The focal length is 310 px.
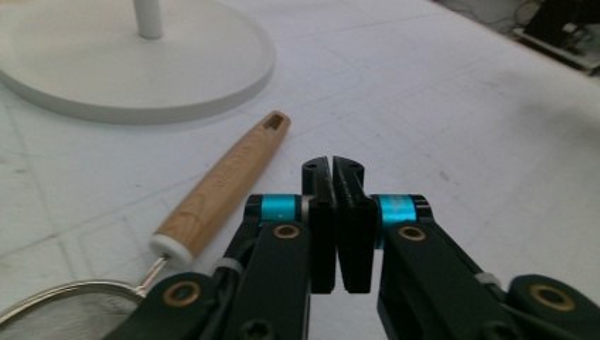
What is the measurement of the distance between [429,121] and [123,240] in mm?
245

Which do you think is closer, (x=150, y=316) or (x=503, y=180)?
(x=150, y=316)

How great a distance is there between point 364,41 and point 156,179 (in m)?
0.298

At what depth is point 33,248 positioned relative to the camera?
0.130 metres

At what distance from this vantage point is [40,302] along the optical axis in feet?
0.377

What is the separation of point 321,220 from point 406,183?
0.145 m

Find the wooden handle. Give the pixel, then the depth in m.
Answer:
(227, 182), 0.156 m

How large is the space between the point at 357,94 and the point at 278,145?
0.373 ft

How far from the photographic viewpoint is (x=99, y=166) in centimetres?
16.7

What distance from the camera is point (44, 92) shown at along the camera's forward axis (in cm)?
18.2

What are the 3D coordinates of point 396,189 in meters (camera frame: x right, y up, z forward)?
(0.064, -0.013, 0.200)

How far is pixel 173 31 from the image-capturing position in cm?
26.4

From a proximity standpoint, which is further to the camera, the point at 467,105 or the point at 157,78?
the point at 467,105

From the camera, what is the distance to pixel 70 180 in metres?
0.158

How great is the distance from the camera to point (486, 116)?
29.5cm

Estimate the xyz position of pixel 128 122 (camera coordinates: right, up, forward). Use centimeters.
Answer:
(-10.8, 2.9, 19.3)

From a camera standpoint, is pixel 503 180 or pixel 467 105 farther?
pixel 467 105

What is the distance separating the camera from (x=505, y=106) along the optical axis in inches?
12.60
